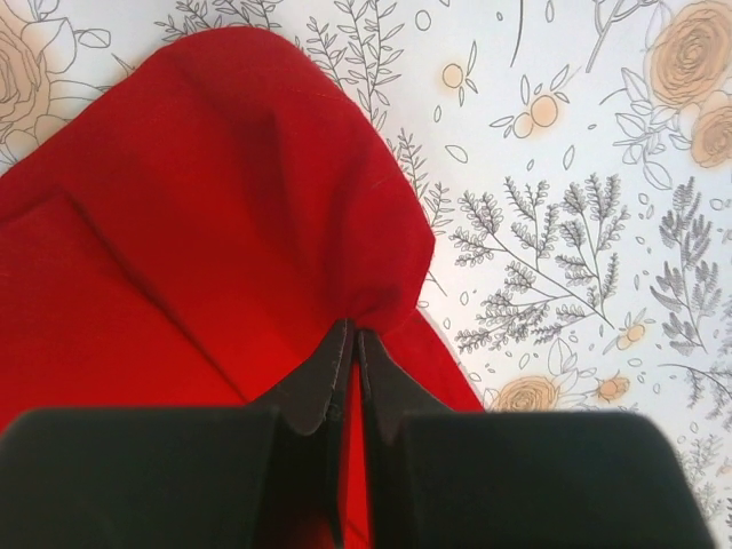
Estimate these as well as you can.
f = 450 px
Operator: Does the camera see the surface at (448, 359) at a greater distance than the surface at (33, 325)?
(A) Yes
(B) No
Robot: A
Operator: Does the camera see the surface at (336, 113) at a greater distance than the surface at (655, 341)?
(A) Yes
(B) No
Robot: B
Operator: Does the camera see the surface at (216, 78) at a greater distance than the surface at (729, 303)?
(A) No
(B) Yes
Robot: A
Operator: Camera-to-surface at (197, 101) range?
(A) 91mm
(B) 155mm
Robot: B
